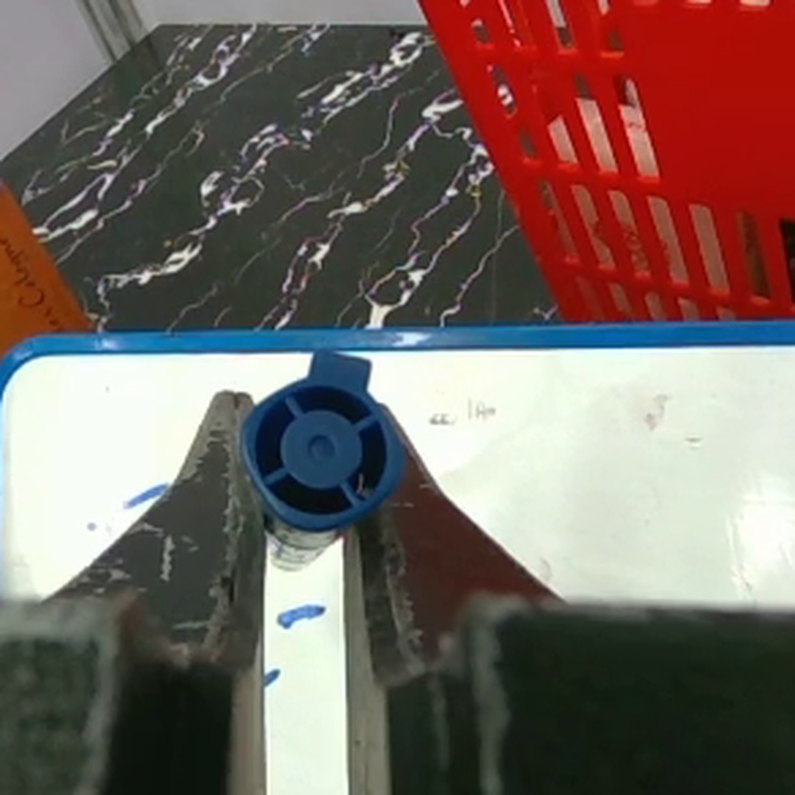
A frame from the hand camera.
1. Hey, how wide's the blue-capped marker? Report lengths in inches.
0.5 inches.
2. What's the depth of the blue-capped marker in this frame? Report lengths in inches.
3.9 inches.
